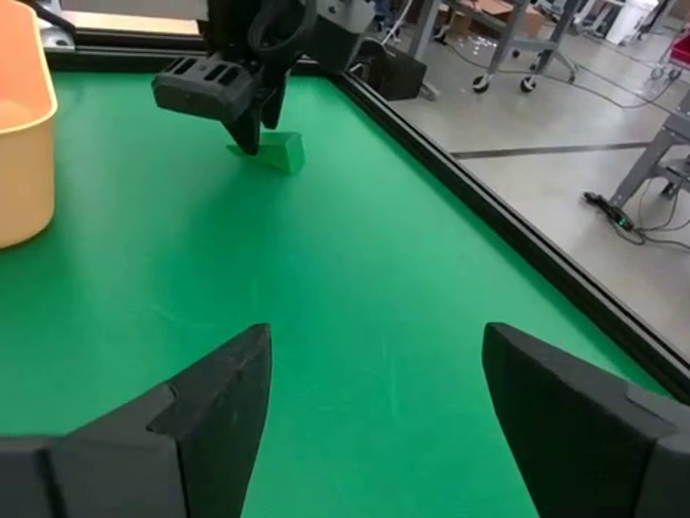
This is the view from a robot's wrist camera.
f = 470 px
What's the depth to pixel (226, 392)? Maybe 0.072 m.
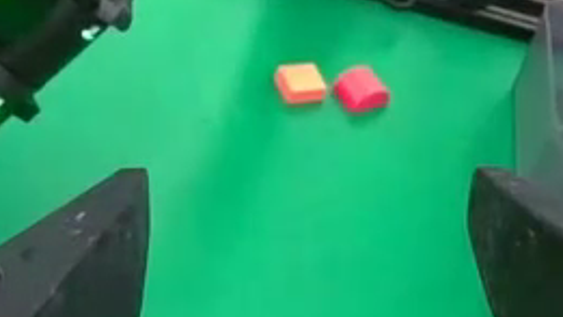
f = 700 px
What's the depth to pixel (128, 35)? Maybe 0.568 m.
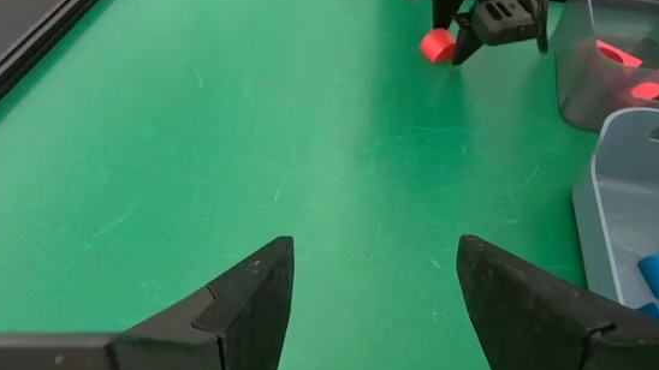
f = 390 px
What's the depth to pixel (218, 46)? Maybe 0.446 m.
